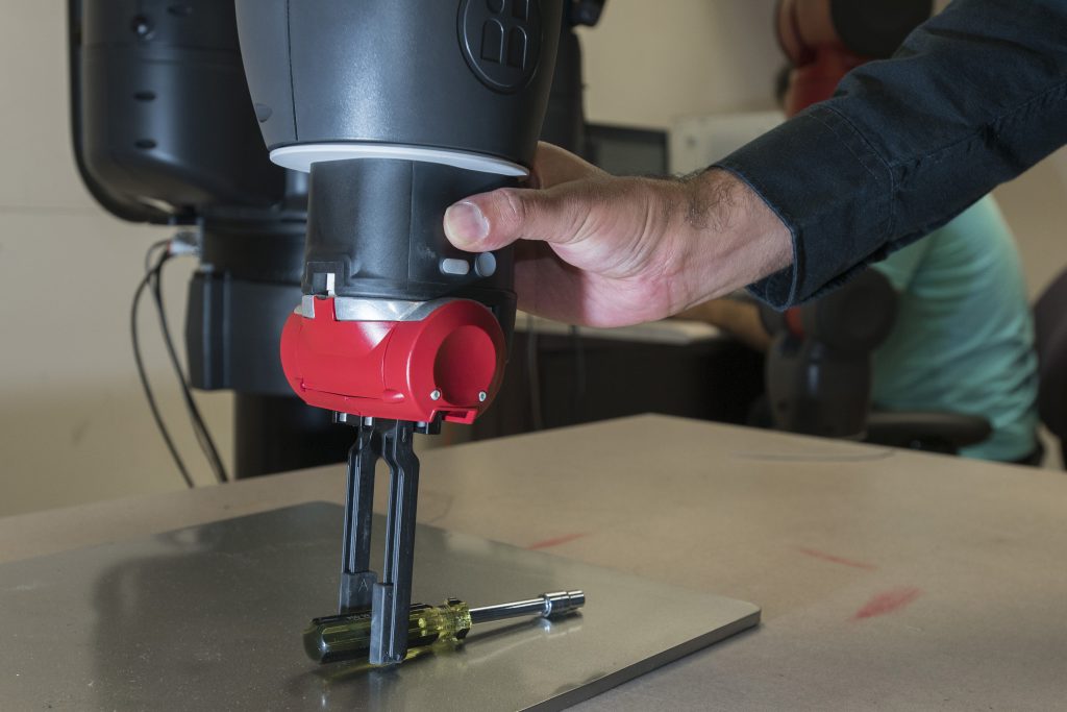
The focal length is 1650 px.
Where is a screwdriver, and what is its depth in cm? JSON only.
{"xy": [426, 624], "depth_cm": 92.9}
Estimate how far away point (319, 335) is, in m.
0.85
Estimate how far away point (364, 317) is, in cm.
83.0
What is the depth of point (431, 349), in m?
0.82
